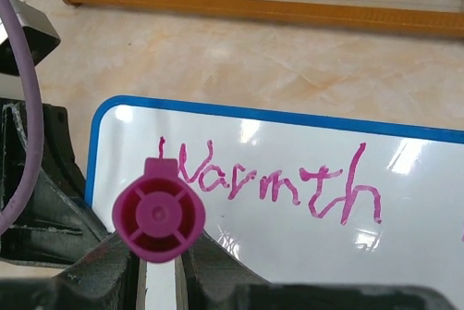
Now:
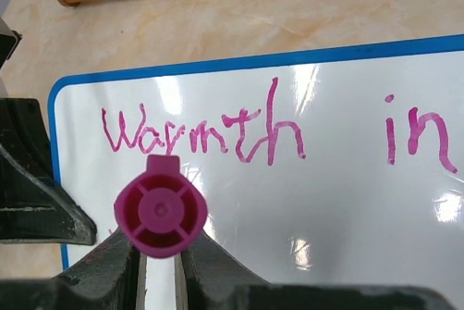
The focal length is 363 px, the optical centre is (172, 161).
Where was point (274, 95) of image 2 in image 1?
[360, 159]
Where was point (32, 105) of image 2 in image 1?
[61, 113]
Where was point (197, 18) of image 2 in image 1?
[213, 47]
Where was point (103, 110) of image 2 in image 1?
[162, 139]
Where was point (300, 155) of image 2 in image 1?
[376, 220]
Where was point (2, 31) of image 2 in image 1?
[48, 30]
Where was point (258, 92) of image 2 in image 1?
[342, 153]
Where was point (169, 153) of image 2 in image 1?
[233, 195]
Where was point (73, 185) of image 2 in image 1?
[106, 210]
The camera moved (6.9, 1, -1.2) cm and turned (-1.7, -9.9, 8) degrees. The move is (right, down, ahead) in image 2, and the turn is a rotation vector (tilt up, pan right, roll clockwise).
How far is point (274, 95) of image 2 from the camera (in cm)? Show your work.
In image 1: (360, 159)
Lens distortion: small
Corrected for the turn = (360, 159) rotated by (1.7, 9.9, -8) degrees = (445, 113)
Disparity in x = 445 - 274 = 171 px
Pixels from centre = 445 - 172 = 273 px
Depth = (focal length × move right - pixels from centre × move ahead) / disparity = (363 × 6.9 - 273 × (-1.2)) / 171 = (2504.7 - (-327.6)) / 171 = 2832.3 / 171 = 16.6 cm
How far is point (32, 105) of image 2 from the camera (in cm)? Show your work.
In image 1: (61, 113)
Lens distortion: small
Corrected for the turn = (61, 113) rotated by (1.7, 9.9, -8) degrees = (120, 115)
Disparity in x = 120 - 32 = 88 px
Pixels from centre = 120 - 172 = -52 px
Depth = (focal length × move right - pixels from centre × move ahead) / disparity = (363 × 6.9 - (-52) × (-1.2)) / 88 = (2504.7 - 62.4) / 88 = 2442.3 / 88 = 27.8 cm
